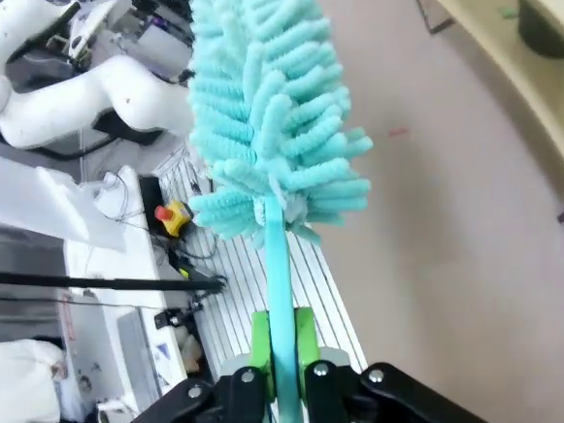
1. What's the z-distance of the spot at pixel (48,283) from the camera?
0.445 m
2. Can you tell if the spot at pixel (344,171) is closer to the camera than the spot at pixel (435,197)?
yes
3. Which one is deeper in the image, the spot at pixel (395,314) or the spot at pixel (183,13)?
the spot at pixel (183,13)
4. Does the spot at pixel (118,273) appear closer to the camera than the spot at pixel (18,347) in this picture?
yes
